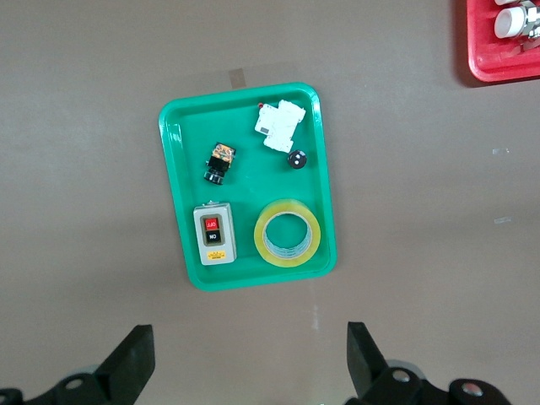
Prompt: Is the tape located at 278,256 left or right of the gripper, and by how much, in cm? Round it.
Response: 2 centimeters to the right.

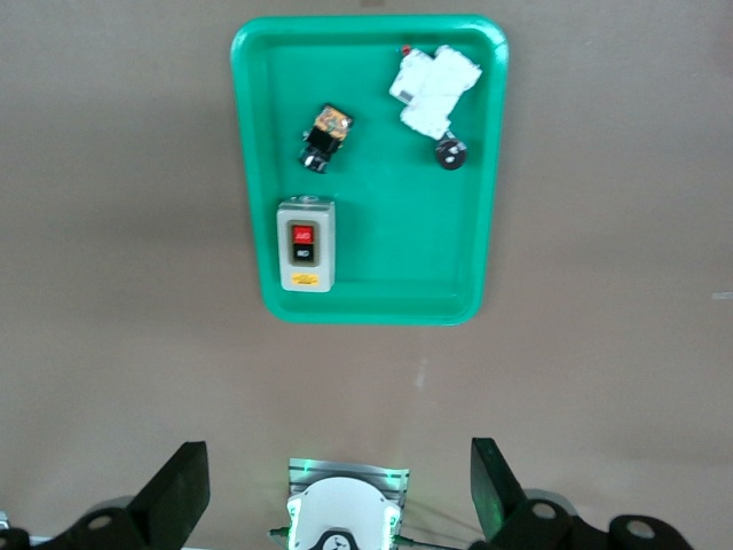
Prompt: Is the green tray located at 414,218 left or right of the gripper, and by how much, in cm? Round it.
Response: 6 centimeters to the right.

